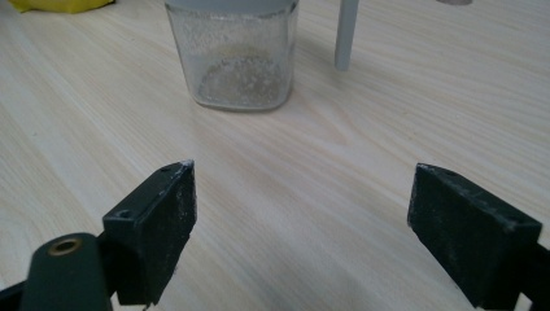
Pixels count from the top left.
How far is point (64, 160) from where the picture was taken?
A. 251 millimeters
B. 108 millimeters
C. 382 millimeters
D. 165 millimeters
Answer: D
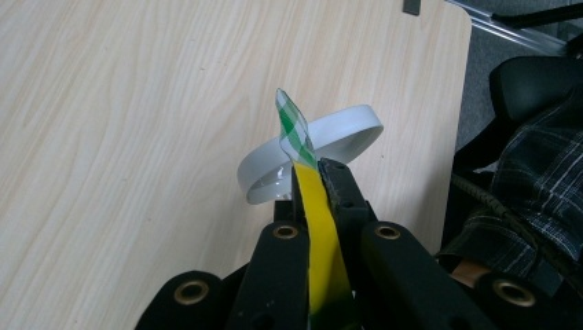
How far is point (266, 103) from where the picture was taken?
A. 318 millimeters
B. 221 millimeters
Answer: A
